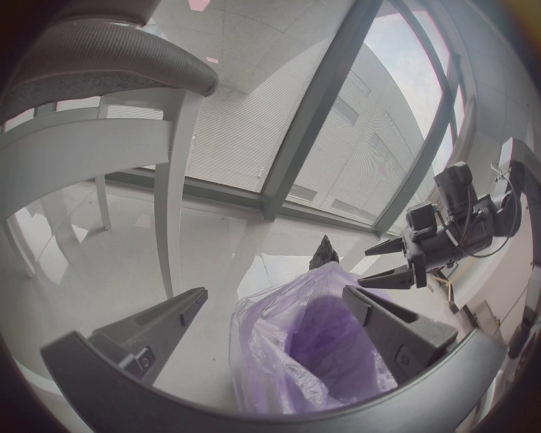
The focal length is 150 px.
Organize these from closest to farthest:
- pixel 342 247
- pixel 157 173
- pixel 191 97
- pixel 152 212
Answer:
pixel 191 97
pixel 157 173
pixel 152 212
pixel 342 247

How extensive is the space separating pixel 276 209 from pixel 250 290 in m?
0.45

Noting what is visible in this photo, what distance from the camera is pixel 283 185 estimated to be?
0.70 metres

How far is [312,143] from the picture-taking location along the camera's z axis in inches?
23.75

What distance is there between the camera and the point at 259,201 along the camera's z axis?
0.81 m

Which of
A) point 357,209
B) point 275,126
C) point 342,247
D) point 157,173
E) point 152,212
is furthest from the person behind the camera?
point 357,209

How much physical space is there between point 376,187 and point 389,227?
1.764 ft

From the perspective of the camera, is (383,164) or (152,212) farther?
(383,164)

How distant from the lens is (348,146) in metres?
0.81

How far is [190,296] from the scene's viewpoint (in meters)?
0.08

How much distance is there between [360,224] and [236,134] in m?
1.30

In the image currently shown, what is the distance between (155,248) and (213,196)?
394 mm

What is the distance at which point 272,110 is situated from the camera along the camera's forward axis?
60.8 centimetres

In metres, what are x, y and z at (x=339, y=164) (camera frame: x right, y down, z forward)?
(0.458, -0.347, 0.880)

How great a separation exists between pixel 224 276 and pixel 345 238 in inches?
36.35

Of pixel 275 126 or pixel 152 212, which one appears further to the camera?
pixel 275 126

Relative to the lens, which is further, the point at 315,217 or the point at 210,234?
the point at 315,217

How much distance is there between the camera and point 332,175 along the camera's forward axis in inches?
36.06

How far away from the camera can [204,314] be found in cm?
30.7

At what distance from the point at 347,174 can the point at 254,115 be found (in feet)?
2.43

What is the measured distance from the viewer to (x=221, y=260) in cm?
46.7

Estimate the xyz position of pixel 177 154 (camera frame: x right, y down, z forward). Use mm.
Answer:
(-91, -60, 120)

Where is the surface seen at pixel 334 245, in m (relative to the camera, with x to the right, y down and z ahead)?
(0.396, 0.178, 0.861)
